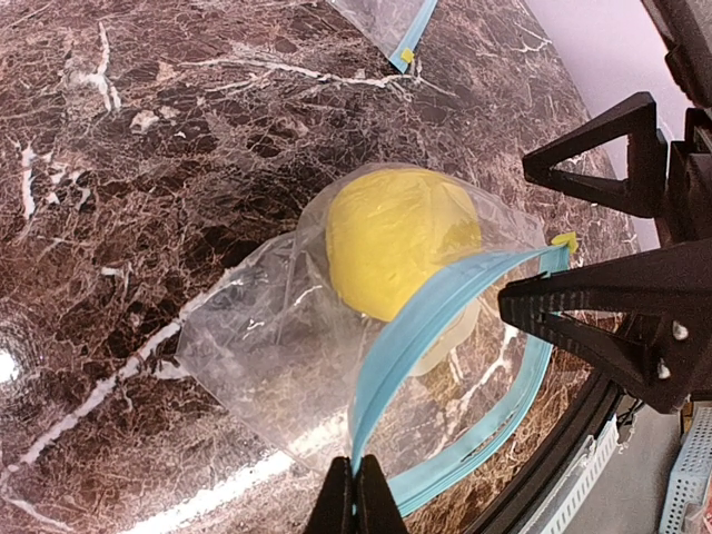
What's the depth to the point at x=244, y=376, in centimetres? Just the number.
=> 18
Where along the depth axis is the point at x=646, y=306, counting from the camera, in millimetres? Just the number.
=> 90
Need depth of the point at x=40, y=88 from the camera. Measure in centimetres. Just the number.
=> 15
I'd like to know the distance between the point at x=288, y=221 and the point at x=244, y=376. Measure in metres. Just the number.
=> 0.09
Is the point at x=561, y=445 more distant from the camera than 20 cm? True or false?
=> true
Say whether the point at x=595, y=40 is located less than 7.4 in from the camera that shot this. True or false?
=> false
